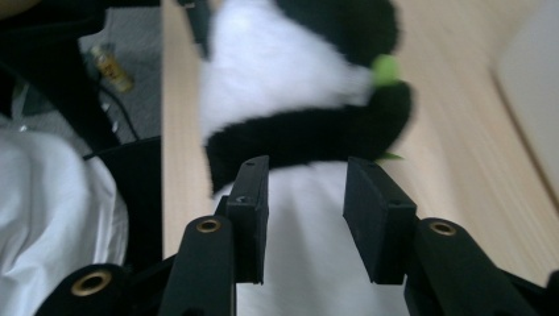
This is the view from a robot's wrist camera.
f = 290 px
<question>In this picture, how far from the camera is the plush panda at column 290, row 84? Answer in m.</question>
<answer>Roughly 0.160 m.</answer>
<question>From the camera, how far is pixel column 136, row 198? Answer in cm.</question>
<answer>Roughly 36.5 cm.</answer>
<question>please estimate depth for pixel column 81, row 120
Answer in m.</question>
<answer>Roughly 0.475 m.</answer>
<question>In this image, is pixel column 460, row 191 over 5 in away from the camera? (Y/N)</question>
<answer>Y.</answer>
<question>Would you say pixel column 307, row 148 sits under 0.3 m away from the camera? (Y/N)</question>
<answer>Y.</answer>
